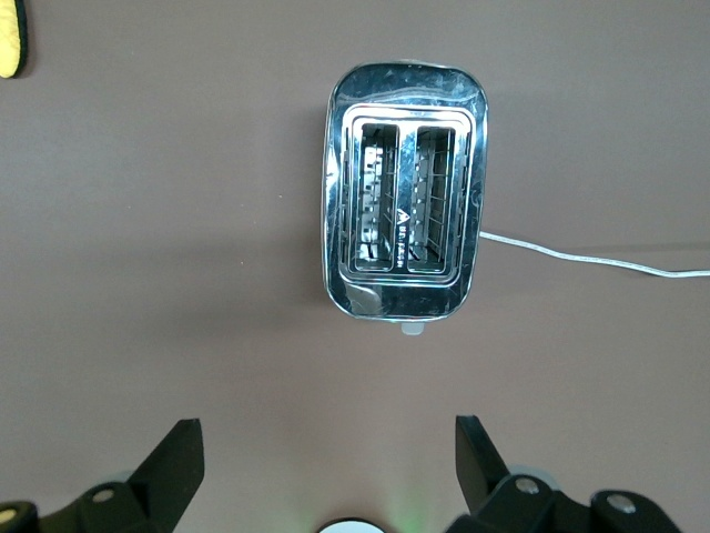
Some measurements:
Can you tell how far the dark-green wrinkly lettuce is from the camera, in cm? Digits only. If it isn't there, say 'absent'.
absent
Locate a toaster and estimate the distance from the camera (cm). If it isn't there, say 'absent'.
(405, 217), 41.7 cm
So how far away from us is the spot at pixel (88, 486) in this picture, in cm? Digits only.
67.4
